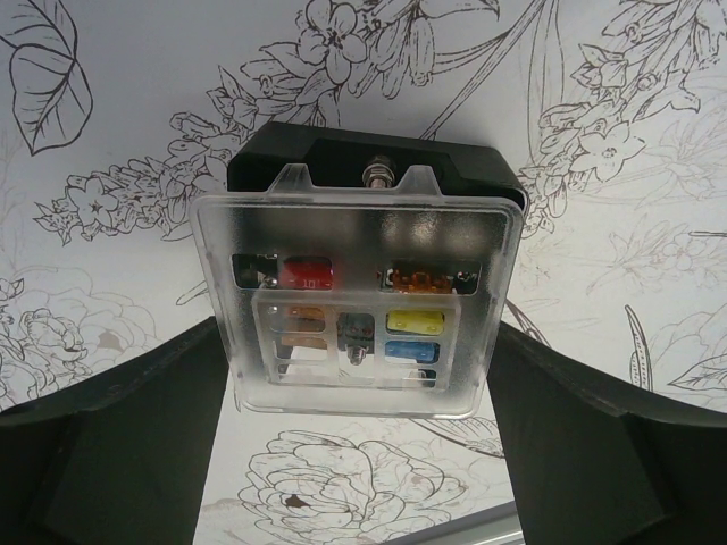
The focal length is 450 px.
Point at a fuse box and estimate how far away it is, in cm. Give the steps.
Position in the image: (357, 250)
Edge pixels: (201, 258), (505, 294)
Span in pixels = √((505 − 201)² + (294 − 258)²) = 306 px
Physical span ≈ 8.2 cm
Distance = focal length × physical span ÷ span in pixels = 450 × 8.2 ÷ 306 = 12.1 cm
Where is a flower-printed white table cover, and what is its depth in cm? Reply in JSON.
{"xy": [132, 99], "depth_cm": 14.5}
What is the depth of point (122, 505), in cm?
8.0
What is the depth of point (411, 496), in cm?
27.2
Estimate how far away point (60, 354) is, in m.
0.215
